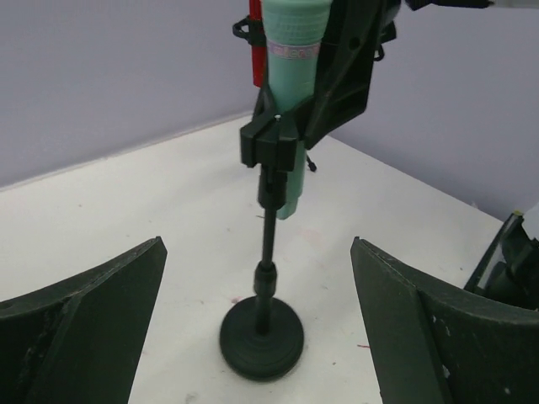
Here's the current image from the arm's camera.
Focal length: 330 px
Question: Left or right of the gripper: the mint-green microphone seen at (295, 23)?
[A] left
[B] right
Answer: [B]

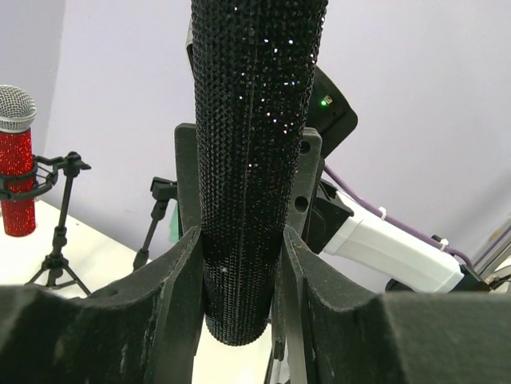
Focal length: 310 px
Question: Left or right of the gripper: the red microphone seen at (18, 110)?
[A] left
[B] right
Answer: [A]

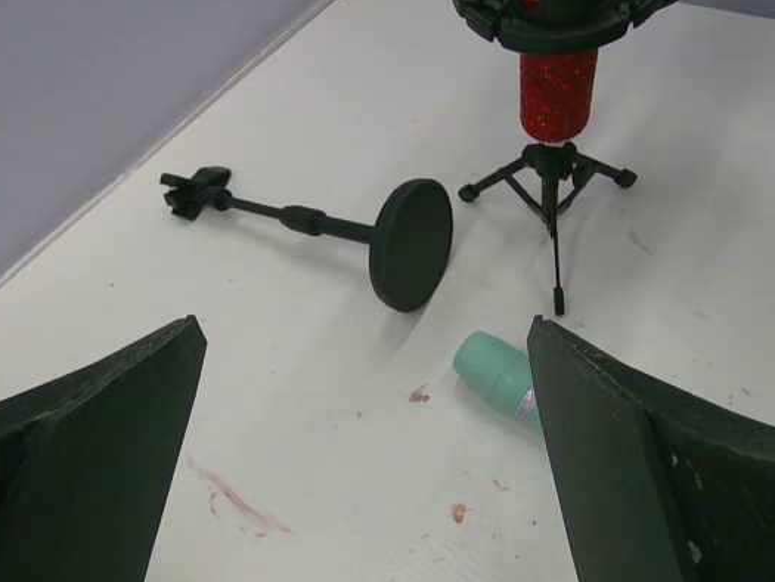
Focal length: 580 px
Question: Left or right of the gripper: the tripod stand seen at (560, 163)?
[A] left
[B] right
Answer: [B]

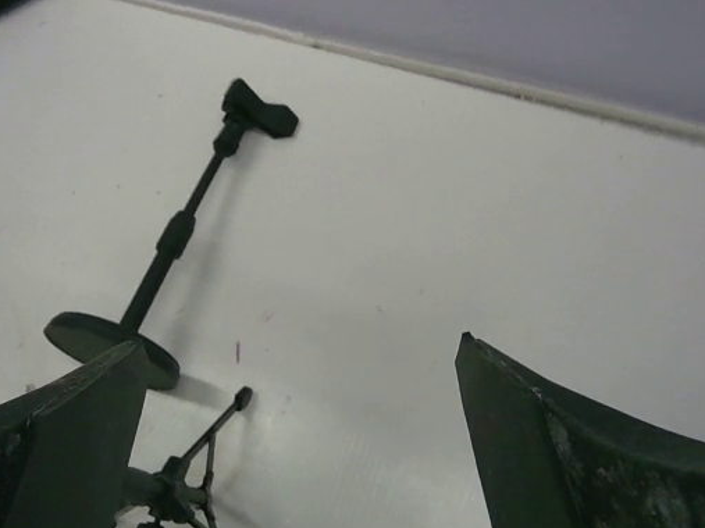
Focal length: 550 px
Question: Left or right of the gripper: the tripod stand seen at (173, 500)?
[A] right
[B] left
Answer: [B]

